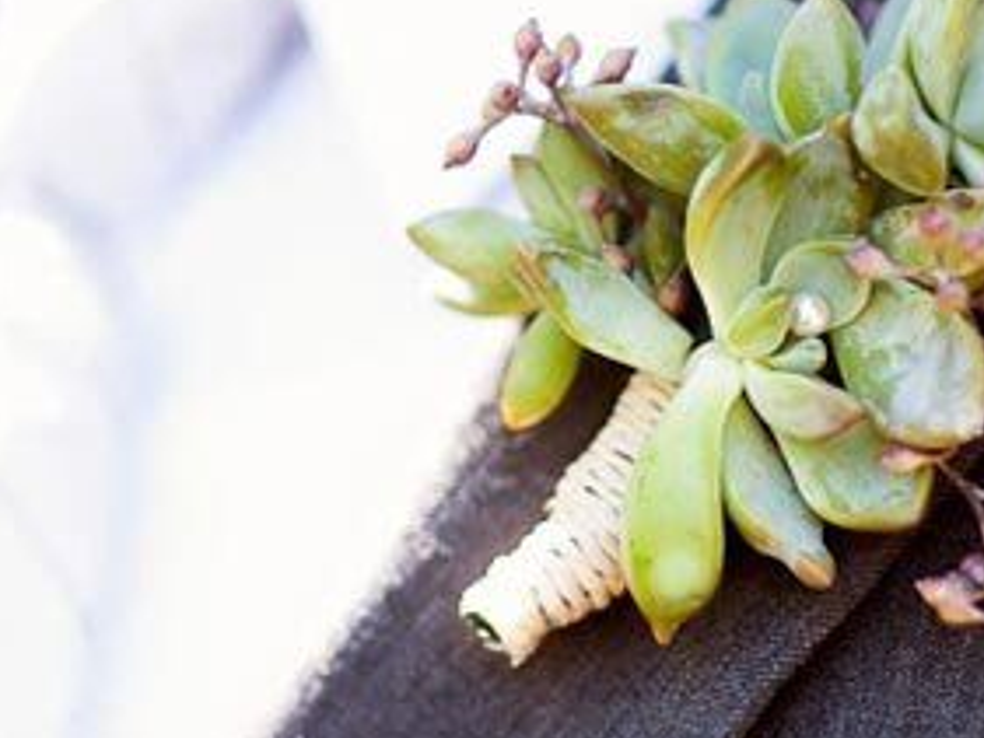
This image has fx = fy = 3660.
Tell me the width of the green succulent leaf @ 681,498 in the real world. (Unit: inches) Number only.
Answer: 0.5
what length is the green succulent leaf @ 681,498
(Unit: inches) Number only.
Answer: 1.5
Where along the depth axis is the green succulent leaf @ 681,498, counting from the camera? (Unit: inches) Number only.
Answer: 18.0
